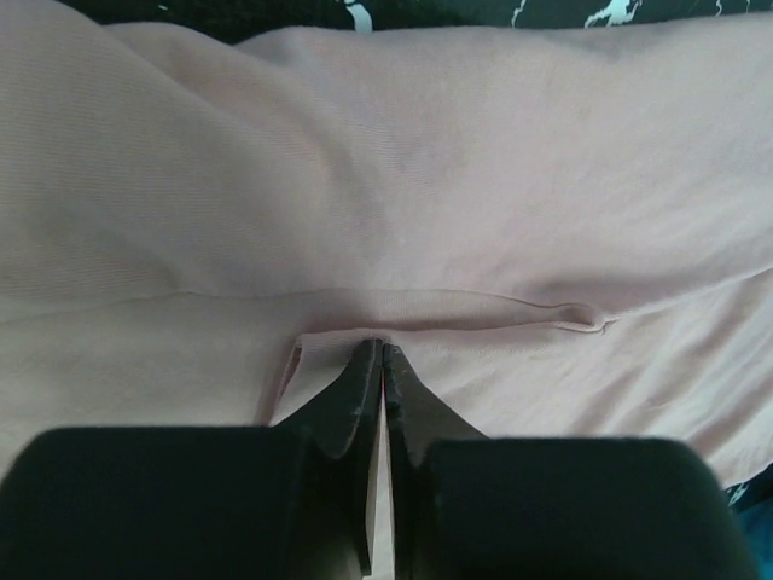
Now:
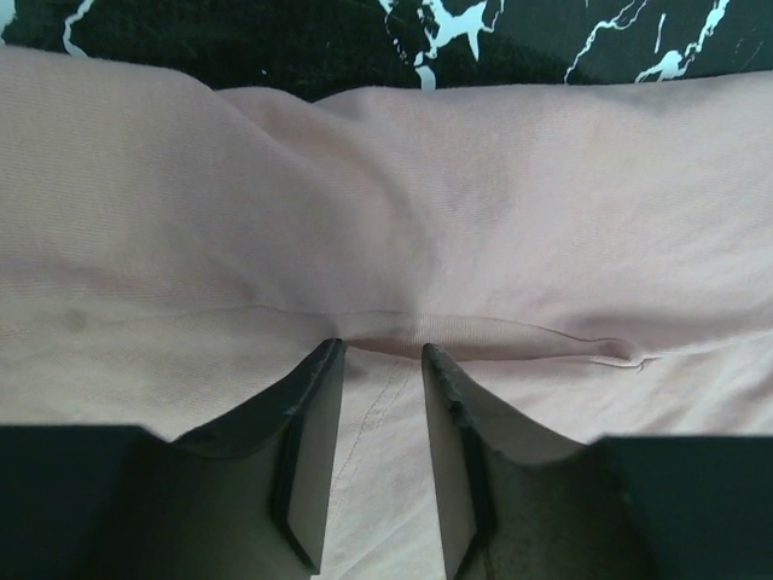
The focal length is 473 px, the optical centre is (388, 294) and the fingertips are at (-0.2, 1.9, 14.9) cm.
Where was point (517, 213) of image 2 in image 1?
[471, 172]
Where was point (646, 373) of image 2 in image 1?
[606, 336]
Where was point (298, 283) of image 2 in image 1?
[229, 261]
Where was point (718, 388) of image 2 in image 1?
[670, 345]
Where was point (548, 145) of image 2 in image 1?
[501, 95]
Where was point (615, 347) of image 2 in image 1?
[576, 312]
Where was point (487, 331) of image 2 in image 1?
[446, 304]
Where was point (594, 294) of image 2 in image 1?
[552, 258]
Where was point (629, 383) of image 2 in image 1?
[589, 347]
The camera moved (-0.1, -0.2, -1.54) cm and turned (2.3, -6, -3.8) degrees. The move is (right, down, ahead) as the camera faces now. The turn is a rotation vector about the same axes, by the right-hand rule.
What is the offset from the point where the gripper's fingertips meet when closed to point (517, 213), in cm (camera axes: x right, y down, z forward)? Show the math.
In image 1: (471, 172)
Lens distortion: small
With the camera's turn undone = (471, 172) rotated by (-2.3, 6, 3.8) degrees = (530, 197)
Parallax in y = 197 − 213 = -16 px
Pixels from centre = 197 − 294 = -97 px
Depth = (focal length × move down − pixels from centre × move ahead) / parallax = (473 × (-0.2) − (-97) × (-1.54)) / (-16) = (-94.6 − 149.38) / (-16) = -243.98 / (-16) = 15.2 cm
Right of the camera = (x − centre x) × depth / focal length = (517 − 388) × 15.2 / 473 = 4.1 cm
Down from the camera = (y − centre y) × depth / focal length = (213 − 294) × 15.2 / 473 = -2.6 cm
From the fingertips = (right, down, depth) − fingertips = (4.1, -2.6, 15.2) − (-0.2, 1.9, 14.9) = (4.3, -4.5, 0.3) cm
Between the fingers? no
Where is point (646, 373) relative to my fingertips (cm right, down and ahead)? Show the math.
In image 1: (606, 336)
Lens distortion: small, but the parallax is too slight for a reliable depth
Estimated depth ≈ 21.9 cm
Right of the camera ≈ 12.1 cm
Down from the camera ≈ 3.7 cm
From the fingertips = (right, down, depth) − fingertips = (12.1, 3.7, 21.9) − (-0.2, 1.9, 14.9) = (12.3, 1.8, 7.0) cm
Between the fingers? no
